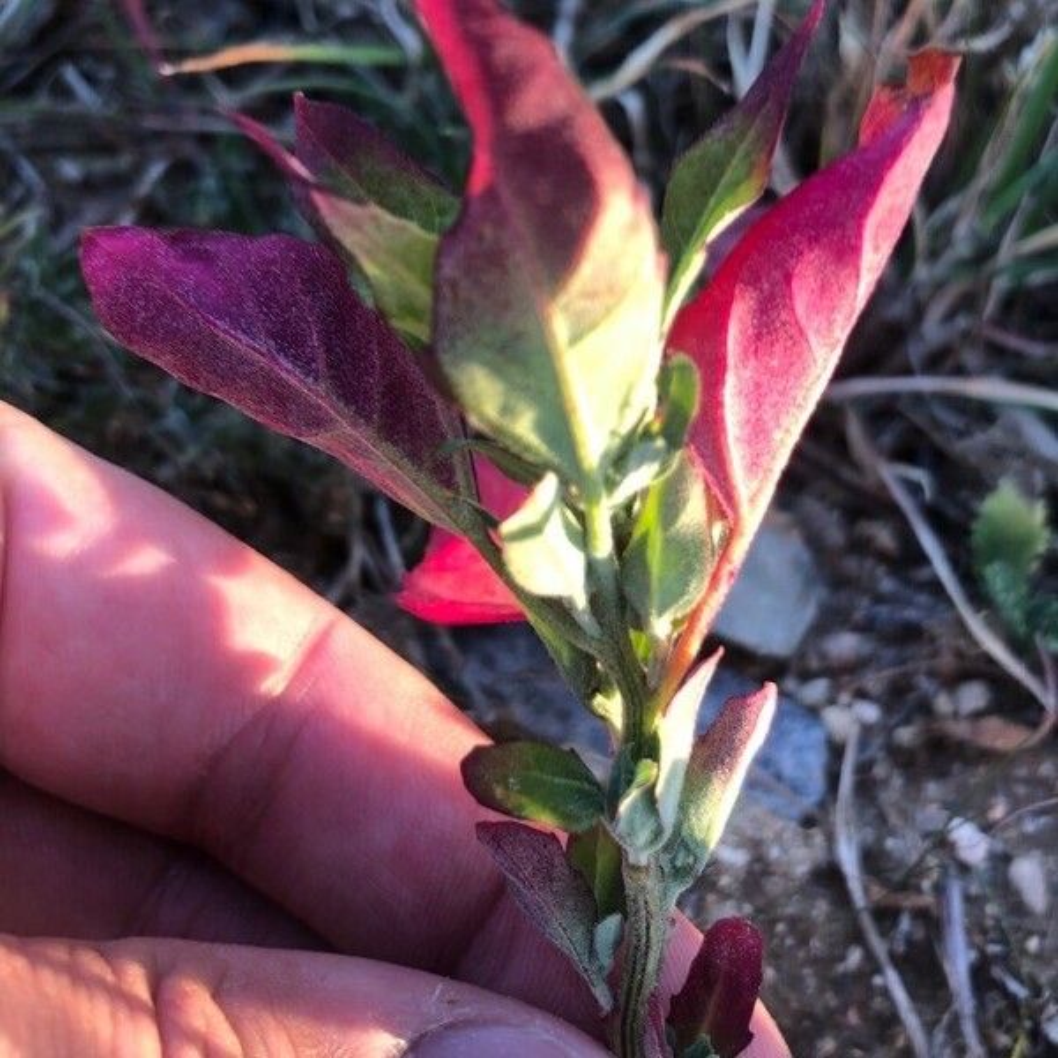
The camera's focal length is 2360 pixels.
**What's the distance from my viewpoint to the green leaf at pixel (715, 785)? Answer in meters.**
It's roughly 0.185 m from the lens.

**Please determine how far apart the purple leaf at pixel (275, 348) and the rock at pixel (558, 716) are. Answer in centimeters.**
Approximately 13.7 cm.

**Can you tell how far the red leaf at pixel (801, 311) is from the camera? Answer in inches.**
Close to 6.6 in.

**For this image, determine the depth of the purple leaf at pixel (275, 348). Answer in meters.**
Approximately 0.171 m.

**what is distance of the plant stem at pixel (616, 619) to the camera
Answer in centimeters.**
It's roughly 17.2 cm from the lens.

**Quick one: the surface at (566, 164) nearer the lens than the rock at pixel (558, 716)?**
yep

